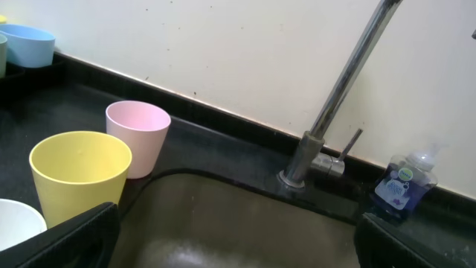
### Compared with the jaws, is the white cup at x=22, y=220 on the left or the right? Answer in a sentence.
In this image, the white cup at x=22, y=220 sits on the gripper's left.

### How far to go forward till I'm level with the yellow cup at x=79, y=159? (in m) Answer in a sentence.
The remaining forward travel before the fingers are even with the yellow cup at x=79, y=159 is 0.13 m.

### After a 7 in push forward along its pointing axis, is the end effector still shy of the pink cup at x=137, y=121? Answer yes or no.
yes

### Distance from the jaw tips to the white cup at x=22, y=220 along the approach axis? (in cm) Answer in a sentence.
Projected onto the approach axis, the distance from the fingertips to the white cup at x=22, y=220 comes to 9 cm.

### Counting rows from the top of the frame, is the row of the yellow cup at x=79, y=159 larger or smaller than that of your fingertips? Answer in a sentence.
The row number is smaller for the yellow cup at x=79, y=159.

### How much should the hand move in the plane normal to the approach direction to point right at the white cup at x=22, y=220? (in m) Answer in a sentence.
The alignment correction needed for the white cup at x=22, y=220 in the gripper's frame is 0.21 m left and 0.11 m down.

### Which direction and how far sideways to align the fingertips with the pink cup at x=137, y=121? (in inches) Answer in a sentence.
The lateral move that lines the hand up with the pink cup at x=137, y=121 is 6 in left.

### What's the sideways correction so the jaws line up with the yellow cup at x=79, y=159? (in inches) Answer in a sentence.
The left-right offset of the yellow cup at x=79, y=159 with respect to the end effector is 6 in left.

